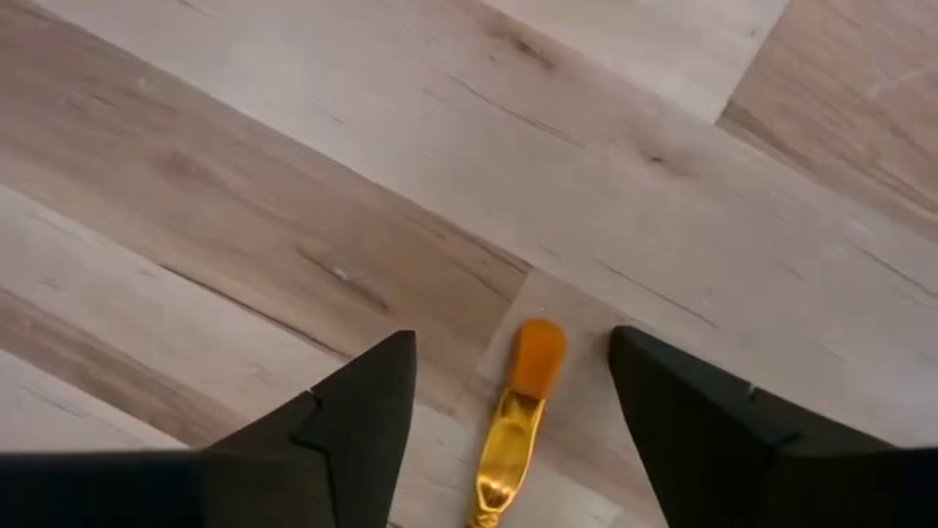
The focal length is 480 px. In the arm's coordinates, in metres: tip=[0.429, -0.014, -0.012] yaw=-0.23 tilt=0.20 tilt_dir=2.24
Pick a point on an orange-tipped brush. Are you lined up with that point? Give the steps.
Orange-tipped brush: at (538, 351)
Spot straight below the gripper: (524, 343)
Offset right in the picture ≈ 0.004 m
Offset up in the picture ≈ 0.001 m
Picture right, in the arm's axes = (cos(yaw), sin(yaw)) = (cos(-0.23), sin(-0.23)) = (0.974, -0.228)
Picture up, in the arm's axes = (-sin(yaw), cos(yaw)) = (0.228, 0.974)
Move = offset right × picture right + offset up × picture up = 0.004 × (0.974, -0.228) + 0.001 × (0.228, 0.974) = (0.004, 0.000) m
Goal = tip + move = (0.429, -0.014) + (0.004, 0.000) = (0.433, -0.014) m
Distance to move = √(0.004² + 0.000²) = 0.004 m
Lined up (within 0.02 m)? 0.004 < 0.02, so yes
